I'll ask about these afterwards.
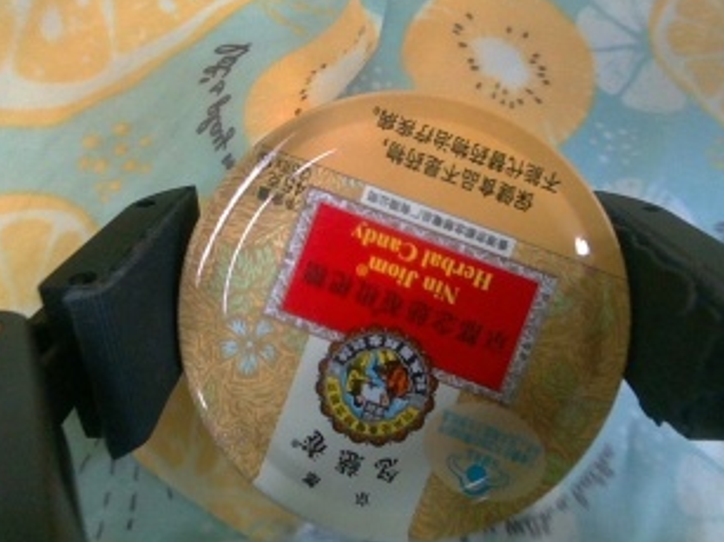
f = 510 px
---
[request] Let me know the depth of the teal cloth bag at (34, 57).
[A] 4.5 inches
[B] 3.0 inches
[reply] [A] 4.5 inches
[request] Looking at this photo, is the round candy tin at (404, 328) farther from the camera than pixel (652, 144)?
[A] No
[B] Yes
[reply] [A] No
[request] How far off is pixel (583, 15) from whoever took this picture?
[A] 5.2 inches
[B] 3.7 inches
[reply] [A] 5.2 inches
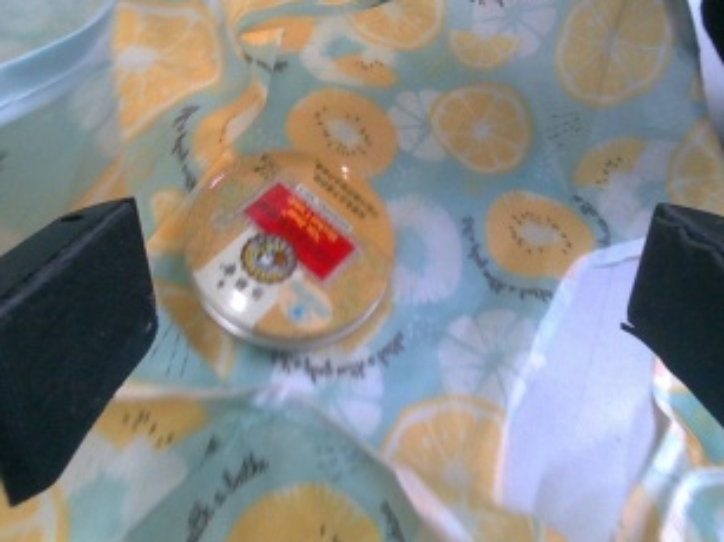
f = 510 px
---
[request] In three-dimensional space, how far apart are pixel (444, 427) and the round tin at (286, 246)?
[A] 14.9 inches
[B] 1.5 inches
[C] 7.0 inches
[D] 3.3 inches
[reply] [D] 3.3 inches
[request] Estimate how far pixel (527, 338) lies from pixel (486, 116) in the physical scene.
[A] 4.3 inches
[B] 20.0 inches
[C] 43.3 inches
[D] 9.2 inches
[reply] [A] 4.3 inches
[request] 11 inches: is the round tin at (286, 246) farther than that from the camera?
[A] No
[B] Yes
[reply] [A] No
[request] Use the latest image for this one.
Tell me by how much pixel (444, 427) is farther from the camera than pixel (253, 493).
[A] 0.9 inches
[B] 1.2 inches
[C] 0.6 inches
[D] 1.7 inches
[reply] [D] 1.7 inches
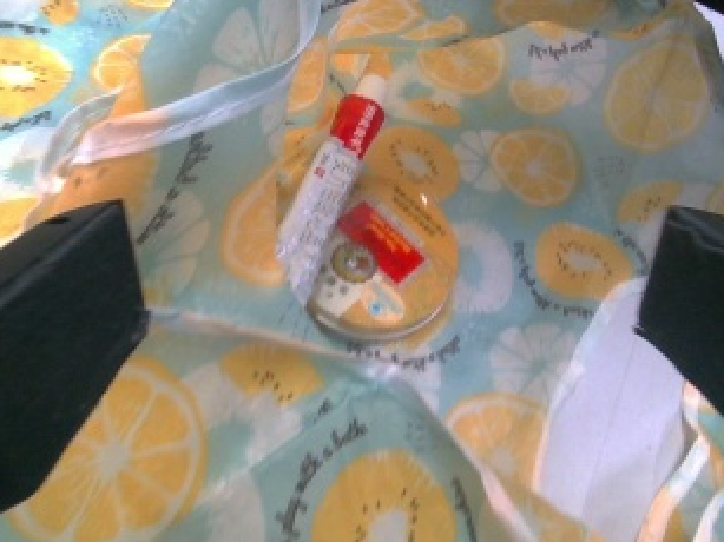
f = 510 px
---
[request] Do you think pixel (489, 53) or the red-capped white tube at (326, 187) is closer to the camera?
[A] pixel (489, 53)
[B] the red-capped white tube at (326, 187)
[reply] [B] the red-capped white tube at (326, 187)
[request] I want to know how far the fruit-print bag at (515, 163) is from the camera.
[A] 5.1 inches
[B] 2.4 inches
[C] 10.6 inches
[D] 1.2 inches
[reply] [C] 10.6 inches
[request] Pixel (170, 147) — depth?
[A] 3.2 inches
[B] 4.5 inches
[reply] [B] 4.5 inches
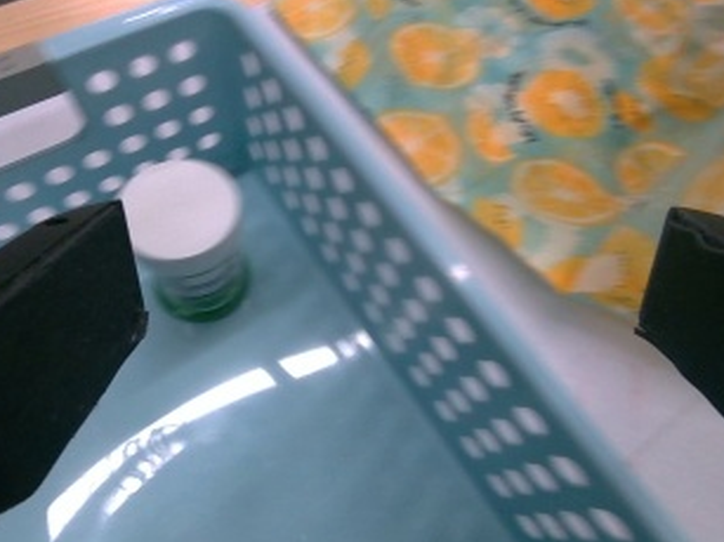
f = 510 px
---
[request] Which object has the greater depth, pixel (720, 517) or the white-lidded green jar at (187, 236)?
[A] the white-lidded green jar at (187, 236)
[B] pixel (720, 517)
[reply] [B] pixel (720, 517)
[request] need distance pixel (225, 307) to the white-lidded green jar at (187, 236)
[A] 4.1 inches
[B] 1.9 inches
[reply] [B] 1.9 inches
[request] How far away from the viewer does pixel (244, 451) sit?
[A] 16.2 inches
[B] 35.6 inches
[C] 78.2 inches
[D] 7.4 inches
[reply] [D] 7.4 inches
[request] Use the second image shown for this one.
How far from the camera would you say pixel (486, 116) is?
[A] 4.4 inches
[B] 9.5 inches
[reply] [B] 9.5 inches
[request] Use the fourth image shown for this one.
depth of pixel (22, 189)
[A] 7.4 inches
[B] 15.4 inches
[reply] [A] 7.4 inches
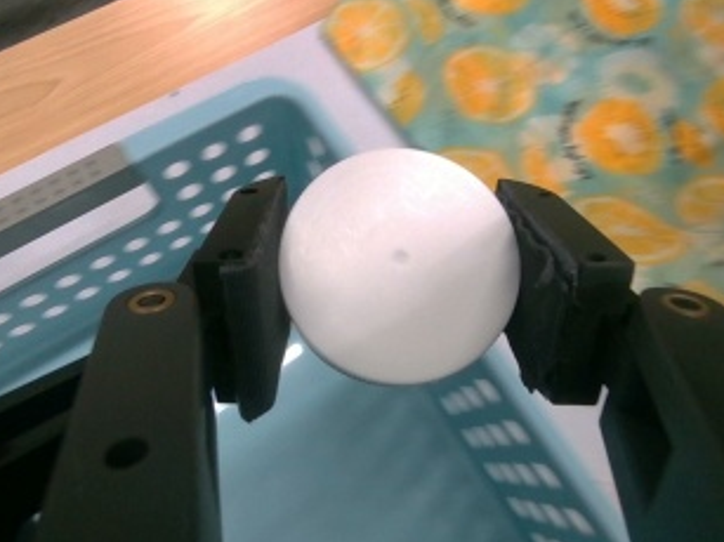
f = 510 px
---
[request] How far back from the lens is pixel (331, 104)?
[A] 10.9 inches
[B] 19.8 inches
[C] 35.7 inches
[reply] [A] 10.9 inches
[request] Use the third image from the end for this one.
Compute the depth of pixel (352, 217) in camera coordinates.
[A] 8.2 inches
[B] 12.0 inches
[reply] [A] 8.2 inches
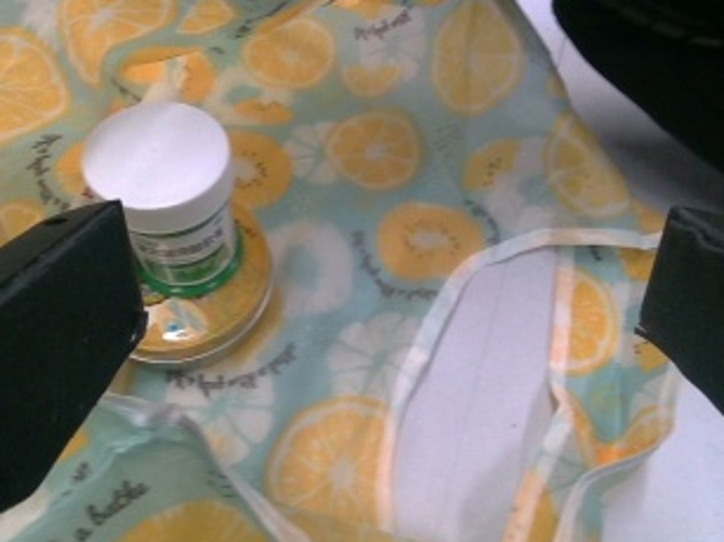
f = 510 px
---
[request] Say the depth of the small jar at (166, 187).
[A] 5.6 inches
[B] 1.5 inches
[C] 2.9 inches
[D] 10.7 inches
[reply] [A] 5.6 inches
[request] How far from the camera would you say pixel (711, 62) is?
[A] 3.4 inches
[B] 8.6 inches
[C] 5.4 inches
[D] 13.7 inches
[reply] [B] 8.6 inches
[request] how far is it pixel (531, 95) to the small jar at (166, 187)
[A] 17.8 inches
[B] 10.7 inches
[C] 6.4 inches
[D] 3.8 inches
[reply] [C] 6.4 inches
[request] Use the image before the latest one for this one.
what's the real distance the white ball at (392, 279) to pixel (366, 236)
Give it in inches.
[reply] 0.3 inches
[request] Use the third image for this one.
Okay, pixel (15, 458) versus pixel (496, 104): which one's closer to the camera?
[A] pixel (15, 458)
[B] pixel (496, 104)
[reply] [A] pixel (15, 458)
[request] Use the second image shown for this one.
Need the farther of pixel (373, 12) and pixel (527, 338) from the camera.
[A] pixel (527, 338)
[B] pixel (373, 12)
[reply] [B] pixel (373, 12)
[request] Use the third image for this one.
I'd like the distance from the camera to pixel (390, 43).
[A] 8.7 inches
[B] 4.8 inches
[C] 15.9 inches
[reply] [A] 8.7 inches
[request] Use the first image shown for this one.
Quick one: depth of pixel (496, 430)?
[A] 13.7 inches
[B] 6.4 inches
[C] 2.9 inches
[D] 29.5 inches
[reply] [C] 2.9 inches
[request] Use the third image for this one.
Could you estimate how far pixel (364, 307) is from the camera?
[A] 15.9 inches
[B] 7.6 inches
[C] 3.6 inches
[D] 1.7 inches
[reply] [B] 7.6 inches
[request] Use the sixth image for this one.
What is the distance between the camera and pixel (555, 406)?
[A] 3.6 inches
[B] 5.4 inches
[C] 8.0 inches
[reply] [C] 8.0 inches
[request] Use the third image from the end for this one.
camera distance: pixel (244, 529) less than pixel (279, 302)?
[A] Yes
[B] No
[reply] [A] Yes
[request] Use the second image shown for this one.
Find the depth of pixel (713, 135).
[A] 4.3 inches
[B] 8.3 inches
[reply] [B] 8.3 inches
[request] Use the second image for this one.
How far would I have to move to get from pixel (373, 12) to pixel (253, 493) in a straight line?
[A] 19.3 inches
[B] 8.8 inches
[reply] [B] 8.8 inches
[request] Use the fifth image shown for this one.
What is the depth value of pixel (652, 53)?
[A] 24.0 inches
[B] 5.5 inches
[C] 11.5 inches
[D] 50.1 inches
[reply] [C] 11.5 inches
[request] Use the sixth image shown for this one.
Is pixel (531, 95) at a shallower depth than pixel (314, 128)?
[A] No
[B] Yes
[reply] [B] Yes
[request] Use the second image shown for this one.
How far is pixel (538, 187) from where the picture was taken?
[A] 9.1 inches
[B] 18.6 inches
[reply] [A] 9.1 inches
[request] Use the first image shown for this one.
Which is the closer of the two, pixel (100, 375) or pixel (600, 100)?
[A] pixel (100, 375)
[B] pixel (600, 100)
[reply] [A] pixel (100, 375)
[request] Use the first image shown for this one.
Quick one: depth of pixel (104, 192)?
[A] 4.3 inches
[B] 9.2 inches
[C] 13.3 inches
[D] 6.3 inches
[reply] [A] 4.3 inches
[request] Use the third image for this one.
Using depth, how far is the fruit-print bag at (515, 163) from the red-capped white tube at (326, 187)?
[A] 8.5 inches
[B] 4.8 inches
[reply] [B] 4.8 inches
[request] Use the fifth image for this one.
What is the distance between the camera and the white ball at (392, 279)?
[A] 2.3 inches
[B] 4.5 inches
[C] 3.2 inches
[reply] [C] 3.2 inches
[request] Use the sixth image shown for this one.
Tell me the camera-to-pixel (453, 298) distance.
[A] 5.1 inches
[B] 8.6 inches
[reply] [B] 8.6 inches
